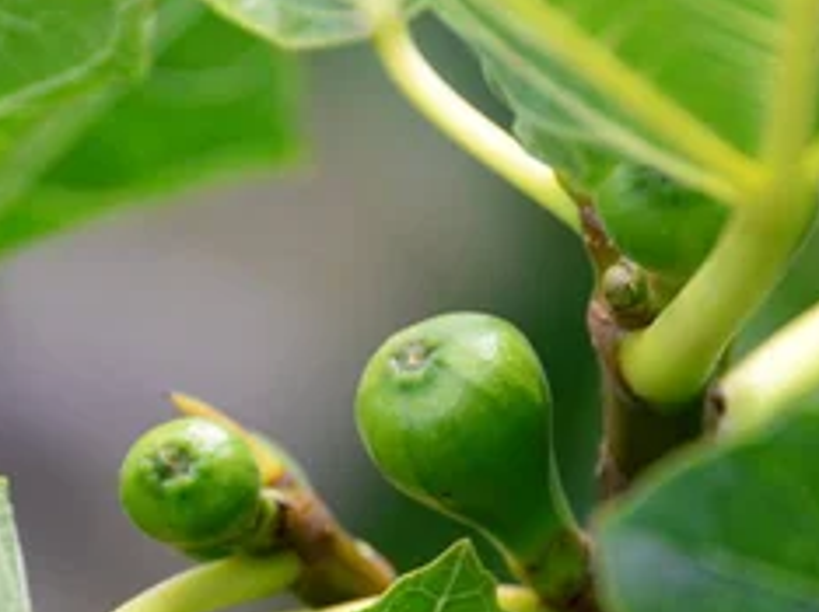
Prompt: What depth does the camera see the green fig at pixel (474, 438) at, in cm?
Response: It's roughly 34.4 centimetres from the lens.

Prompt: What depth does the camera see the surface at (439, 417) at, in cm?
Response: It's roughly 34.4 centimetres from the lens.

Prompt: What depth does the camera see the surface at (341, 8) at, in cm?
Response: It's roughly 38.8 centimetres from the lens.

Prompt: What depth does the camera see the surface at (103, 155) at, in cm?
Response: It's roughly 45.6 centimetres from the lens.

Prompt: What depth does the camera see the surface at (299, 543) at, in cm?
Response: It's roughly 36.2 centimetres from the lens.

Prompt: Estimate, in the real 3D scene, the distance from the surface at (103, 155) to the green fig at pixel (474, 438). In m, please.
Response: That's roughly 0.128 metres.

